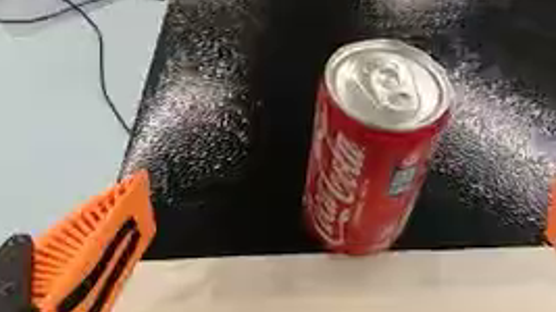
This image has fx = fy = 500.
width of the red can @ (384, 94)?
Around 5.0 cm, I'd say.
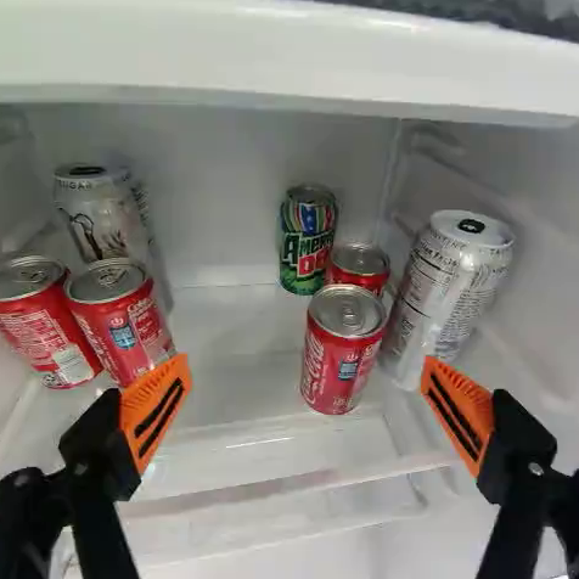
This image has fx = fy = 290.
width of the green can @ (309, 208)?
Around 6.0 cm, I'd say.
